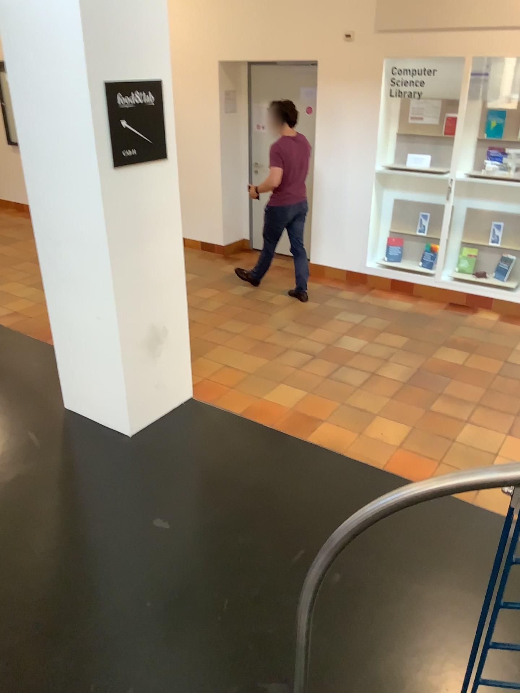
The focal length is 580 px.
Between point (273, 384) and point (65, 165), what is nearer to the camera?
point (65, 165)

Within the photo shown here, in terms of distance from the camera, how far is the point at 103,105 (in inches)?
111

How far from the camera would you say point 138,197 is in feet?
10.2

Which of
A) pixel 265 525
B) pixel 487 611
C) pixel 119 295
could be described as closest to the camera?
pixel 487 611

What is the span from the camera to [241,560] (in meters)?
2.67

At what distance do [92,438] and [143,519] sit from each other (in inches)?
32.7

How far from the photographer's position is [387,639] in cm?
228

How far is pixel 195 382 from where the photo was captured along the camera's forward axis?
417 cm

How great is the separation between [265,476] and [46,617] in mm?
1293

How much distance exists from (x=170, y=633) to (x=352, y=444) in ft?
5.21

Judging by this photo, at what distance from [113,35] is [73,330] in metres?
1.65

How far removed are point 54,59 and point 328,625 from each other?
2851 mm

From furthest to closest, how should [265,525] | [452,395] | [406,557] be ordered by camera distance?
[452,395]
[265,525]
[406,557]

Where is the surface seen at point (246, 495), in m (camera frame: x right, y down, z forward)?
(-0.07, 0.83, 3.07)

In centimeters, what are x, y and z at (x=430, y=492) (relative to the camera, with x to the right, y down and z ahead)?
(32, 29, 108)

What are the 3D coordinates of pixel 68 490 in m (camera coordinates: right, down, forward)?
(-1.02, 0.81, 3.09)

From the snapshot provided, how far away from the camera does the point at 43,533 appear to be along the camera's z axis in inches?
110

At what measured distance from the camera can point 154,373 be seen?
3.59 metres

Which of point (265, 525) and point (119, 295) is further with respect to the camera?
point (119, 295)

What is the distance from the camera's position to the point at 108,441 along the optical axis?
11.5 ft

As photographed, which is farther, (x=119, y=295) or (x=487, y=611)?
(x=119, y=295)

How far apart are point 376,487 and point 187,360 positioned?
1.51 metres

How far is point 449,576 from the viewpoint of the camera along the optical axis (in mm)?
2557
